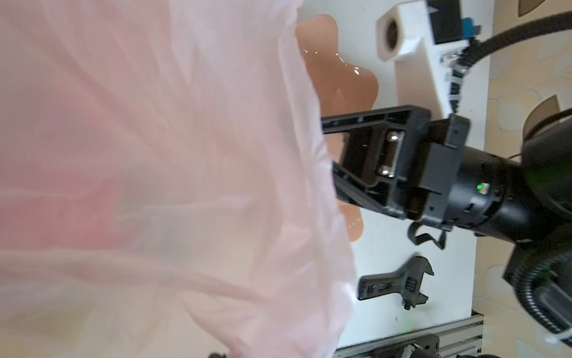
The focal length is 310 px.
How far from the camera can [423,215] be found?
0.679 feet

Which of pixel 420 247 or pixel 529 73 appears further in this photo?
pixel 529 73

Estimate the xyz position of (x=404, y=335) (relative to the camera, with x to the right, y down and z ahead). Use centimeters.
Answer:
(20.2, 25.9, 58.2)

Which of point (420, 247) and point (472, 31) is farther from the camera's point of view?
point (420, 247)

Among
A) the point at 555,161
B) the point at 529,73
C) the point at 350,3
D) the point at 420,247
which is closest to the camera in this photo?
the point at 555,161

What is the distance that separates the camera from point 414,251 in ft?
1.959

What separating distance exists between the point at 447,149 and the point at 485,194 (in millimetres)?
48

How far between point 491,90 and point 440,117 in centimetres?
74.6

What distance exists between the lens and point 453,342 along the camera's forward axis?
69.8 centimetres

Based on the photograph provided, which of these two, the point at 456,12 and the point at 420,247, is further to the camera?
the point at 420,247

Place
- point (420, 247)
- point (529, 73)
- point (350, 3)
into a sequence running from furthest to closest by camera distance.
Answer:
1. point (529, 73)
2. point (420, 247)
3. point (350, 3)

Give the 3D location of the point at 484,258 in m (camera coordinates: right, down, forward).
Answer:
(0.448, 0.175, 0.807)

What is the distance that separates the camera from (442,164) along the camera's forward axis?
207 millimetres

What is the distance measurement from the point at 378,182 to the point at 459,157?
0.151 feet

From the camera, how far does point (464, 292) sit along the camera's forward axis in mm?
727

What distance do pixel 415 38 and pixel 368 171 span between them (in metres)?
0.086

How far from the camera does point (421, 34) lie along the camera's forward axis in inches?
8.93

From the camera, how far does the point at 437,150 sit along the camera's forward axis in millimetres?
206

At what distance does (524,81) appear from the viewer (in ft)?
2.663

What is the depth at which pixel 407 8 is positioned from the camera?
226mm

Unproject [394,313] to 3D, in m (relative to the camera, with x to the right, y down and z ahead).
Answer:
(0.180, 0.217, 0.562)

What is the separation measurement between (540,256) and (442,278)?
0.476m
